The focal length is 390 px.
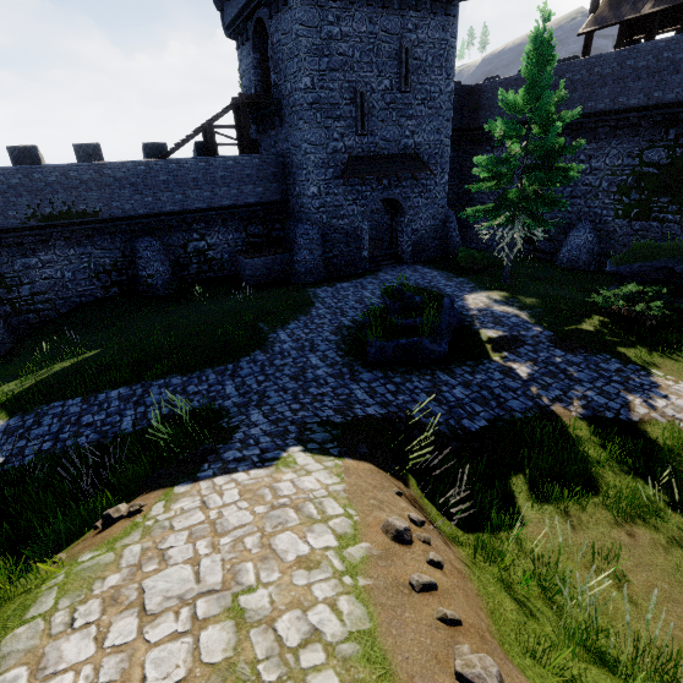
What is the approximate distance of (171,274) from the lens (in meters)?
21.5

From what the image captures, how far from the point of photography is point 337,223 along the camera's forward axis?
22.4 m

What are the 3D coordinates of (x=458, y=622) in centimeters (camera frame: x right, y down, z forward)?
(91, 220, 311)

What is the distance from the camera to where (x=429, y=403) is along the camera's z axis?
33.2 ft

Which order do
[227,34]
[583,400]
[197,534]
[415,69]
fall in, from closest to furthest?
[197,534] → [583,400] → [415,69] → [227,34]

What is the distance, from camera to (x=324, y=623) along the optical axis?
2919mm

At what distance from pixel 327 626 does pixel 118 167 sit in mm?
22104

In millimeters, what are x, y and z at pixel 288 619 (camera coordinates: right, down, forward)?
(-405, 2089, 2935)

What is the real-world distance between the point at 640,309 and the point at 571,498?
9.90m

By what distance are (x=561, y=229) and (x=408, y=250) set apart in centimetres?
913

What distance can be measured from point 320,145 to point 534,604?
68.1 feet

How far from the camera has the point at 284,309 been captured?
1762 centimetres

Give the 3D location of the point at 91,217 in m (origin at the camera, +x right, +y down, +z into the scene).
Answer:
(-12.47, -6.18, 19.05)

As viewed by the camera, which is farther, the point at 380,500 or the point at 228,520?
the point at 380,500

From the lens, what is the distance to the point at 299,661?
2.60m

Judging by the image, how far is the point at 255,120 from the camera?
80.7 ft

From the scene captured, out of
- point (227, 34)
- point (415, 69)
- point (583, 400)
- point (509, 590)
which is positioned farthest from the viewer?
point (227, 34)

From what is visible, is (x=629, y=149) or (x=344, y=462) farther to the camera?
(x=629, y=149)

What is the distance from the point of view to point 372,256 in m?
25.0

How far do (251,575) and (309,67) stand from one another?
21.7 metres

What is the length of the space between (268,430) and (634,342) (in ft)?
41.6

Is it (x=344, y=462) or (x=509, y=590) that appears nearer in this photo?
(x=509, y=590)

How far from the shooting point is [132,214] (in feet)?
65.1
